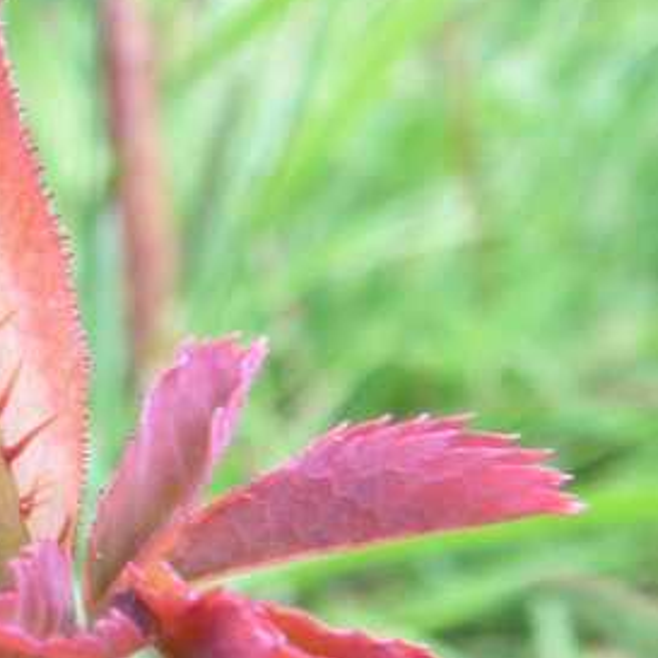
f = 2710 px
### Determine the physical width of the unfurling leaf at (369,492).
Around 4 mm

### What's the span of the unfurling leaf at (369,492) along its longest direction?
Around 12 mm

